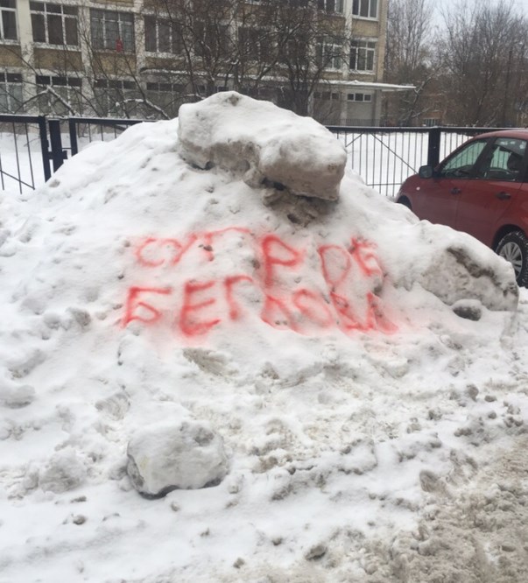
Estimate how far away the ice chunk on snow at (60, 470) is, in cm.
296.9
